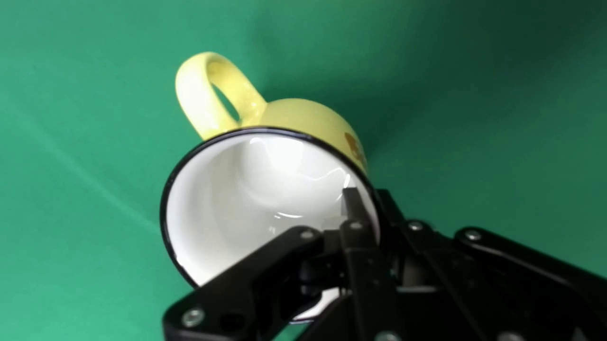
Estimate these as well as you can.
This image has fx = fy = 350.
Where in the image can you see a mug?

[256, 184]

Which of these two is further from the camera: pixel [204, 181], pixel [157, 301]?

pixel [157, 301]

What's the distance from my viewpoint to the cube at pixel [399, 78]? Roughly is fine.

I don't see a cube.

